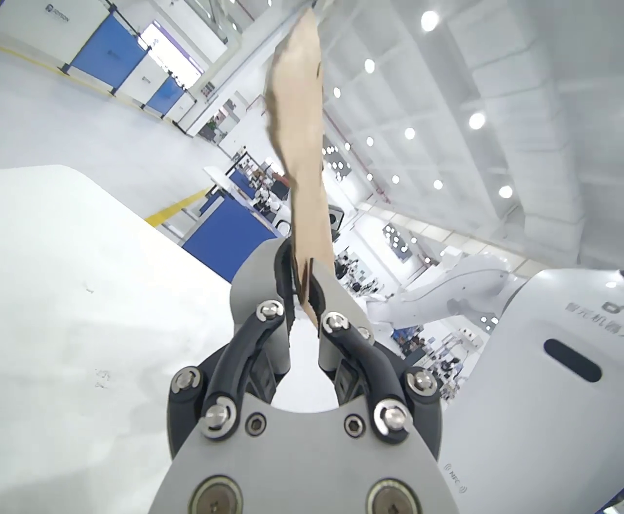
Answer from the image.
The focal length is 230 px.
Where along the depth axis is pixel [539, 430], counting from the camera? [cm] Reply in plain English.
Close to 26cm.
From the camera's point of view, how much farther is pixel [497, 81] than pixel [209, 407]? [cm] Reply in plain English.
Something like 360cm.
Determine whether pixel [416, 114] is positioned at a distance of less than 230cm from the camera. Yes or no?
no
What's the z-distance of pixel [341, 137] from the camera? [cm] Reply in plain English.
It's about 756cm away.
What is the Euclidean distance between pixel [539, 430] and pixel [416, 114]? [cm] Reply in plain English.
Close to 665cm.
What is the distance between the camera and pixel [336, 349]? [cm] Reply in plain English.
Roughly 8cm.
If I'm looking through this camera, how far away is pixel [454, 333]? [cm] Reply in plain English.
It's roughly 602cm from the lens.
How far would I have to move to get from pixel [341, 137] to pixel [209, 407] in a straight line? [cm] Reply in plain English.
roughly 868cm
